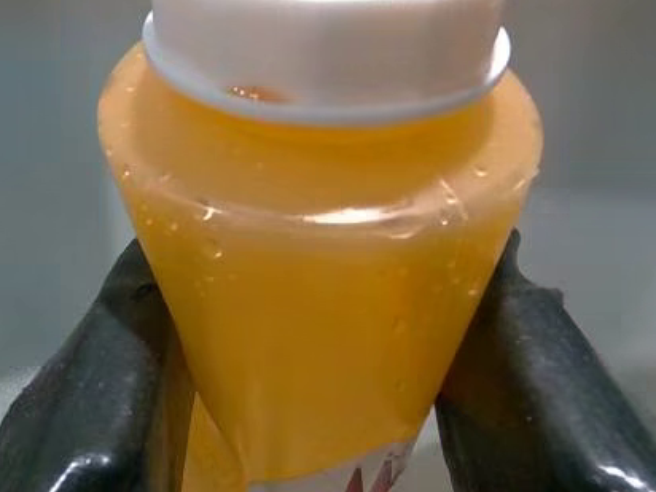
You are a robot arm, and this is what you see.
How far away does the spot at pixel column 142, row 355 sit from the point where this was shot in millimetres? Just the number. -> 61
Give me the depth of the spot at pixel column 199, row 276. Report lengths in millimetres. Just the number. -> 60
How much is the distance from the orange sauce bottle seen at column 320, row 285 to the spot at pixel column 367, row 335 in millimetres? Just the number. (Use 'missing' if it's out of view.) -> 9
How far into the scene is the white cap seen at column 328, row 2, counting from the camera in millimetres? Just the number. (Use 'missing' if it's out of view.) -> 53
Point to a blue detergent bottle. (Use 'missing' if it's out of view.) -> missing
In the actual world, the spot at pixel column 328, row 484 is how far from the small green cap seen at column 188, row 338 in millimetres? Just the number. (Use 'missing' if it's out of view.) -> missing
